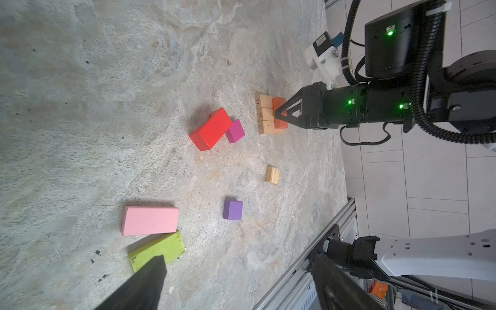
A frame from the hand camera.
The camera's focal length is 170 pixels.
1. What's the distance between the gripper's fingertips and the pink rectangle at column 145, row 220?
15.5 cm.
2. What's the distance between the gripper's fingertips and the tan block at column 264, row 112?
30.6 cm.
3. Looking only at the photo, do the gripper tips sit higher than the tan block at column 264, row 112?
No.
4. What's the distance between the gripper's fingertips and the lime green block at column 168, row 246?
16.1 cm.
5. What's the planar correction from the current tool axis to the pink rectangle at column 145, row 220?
Left by 10.8 cm, down by 5.7 cm.
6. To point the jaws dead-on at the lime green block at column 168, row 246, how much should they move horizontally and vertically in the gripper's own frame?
Left by 8.8 cm, down by 9.6 cm.
